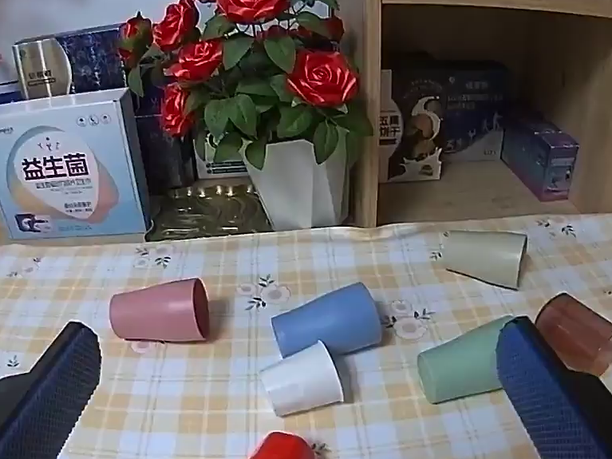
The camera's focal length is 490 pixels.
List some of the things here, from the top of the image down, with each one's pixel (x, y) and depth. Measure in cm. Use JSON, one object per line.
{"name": "white flower pot", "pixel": [295, 191], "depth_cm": 68.8}
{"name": "beige plastic cup", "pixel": [496, 259], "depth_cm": 57.2}
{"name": "red plastic cup", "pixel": [175, 310], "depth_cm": 50.1}
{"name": "blue plastic cup", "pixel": [347, 319], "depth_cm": 48.3}
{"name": "light green cup", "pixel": [464, 366], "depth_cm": 42.0}
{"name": "white plastic cup", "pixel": [309, 379], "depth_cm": 42.1}

